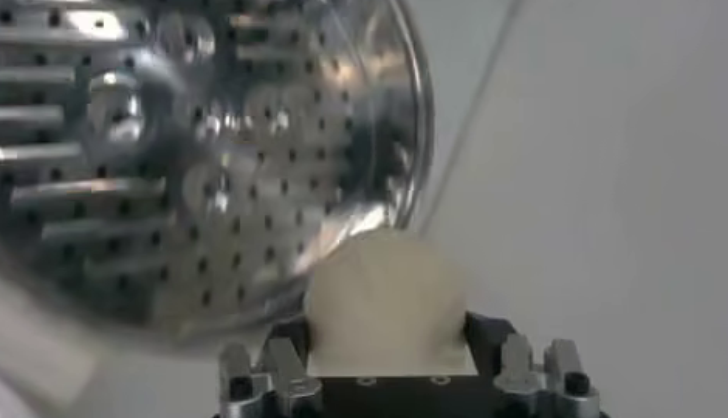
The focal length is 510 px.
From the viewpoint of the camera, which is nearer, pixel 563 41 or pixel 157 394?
pixel 157 394

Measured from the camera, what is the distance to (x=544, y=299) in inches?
18.48

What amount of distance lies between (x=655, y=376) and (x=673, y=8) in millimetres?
390

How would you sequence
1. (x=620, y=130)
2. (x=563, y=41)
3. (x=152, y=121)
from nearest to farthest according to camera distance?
(x=152, y=121), (x=620, y=130), (x=563, y=41)

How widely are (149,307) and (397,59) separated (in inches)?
9.65

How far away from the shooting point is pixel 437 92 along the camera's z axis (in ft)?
2.16

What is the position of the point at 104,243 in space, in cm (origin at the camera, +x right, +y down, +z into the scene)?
(-16.1, 2.2, 31.7)

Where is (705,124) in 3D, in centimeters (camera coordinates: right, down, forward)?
(29.7, -7.3, 43.8)

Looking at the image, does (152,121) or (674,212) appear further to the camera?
(674,212)

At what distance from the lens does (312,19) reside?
40.5 cm

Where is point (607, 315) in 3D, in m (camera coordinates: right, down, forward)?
(0.201, 0.087, 0.416)

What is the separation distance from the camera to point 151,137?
336 mm

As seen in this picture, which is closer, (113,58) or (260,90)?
(113,58)

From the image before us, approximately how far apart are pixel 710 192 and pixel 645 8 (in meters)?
0.27

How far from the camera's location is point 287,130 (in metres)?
0.39

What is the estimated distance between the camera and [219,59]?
14.34 inches

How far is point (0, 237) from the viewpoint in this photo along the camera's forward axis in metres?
0.28

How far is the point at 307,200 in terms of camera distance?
0.39 m

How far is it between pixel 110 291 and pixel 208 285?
6.1 centimetres

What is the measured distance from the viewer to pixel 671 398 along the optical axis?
35.1cm

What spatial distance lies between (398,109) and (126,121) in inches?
7.39

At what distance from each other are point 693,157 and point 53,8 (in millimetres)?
492

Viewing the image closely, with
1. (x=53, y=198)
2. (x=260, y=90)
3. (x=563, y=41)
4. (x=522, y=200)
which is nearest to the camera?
(x=53, y=198)
